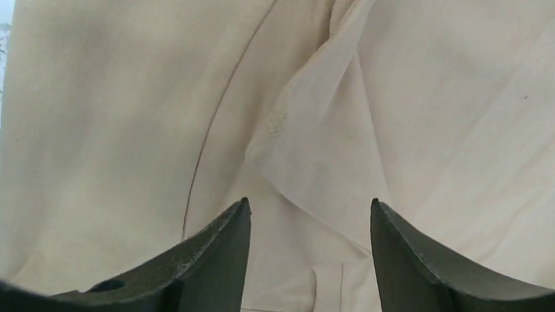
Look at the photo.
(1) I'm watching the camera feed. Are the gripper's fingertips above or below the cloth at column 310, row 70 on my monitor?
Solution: below
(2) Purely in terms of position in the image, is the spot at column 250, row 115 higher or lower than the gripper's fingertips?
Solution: higher
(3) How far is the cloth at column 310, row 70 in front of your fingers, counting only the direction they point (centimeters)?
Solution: 6.2 centimeters
